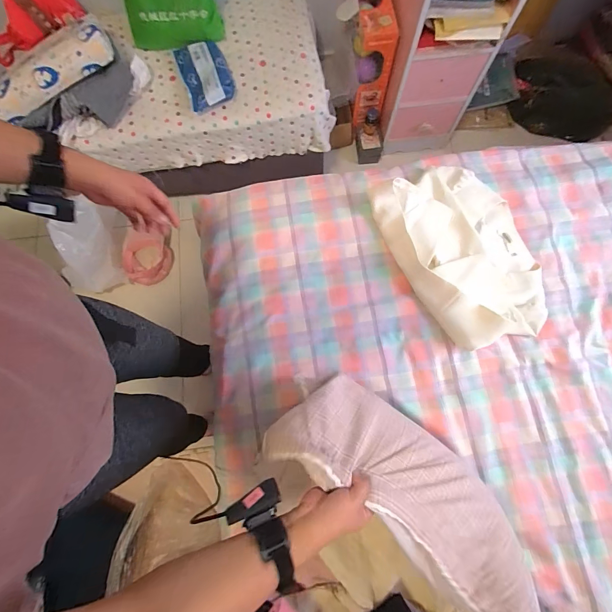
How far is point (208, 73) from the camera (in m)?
1.000
